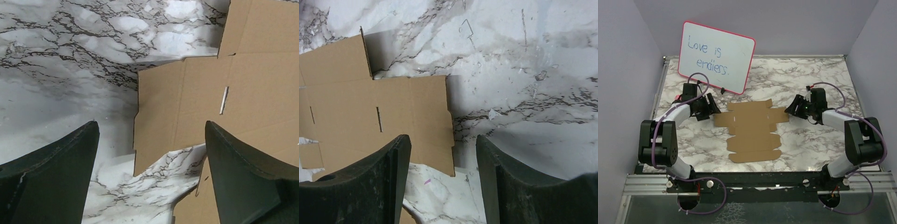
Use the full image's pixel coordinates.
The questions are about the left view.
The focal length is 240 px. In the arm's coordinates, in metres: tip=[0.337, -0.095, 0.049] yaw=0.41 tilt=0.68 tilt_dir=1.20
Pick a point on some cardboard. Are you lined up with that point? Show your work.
Cardboard: at (267, 71)
Going straight down, the gripper lands at: (128, 104)
Offset right in the image ≈ 0.152 m
Offset up in the image ≈ 0.004 m
Image right, in the arm's axes = (cos(yaw), sin(yaw)) = (cos(0.41), sin(0.41)) = (0.917, 0.399)
Image up, in the arm's axes = (-sin(yaw), cos(yaw)) = (-0.399, 0.917)
Move = offset right × image right + offset up × image up = 0.152 × (0.917, 0.399) + 0.004 × (-0.399, 0.917) = (0.138, 0.064) m
Goal = tip + move = (0.337, -0.095) + (0.138, 0.064) = (0.475, -0.031) m
Length of the move = √(0.138² + 0.064²) = 0.152 m
Lined up (within 0.02 m)? 0.152 ≥ 0.02, so no
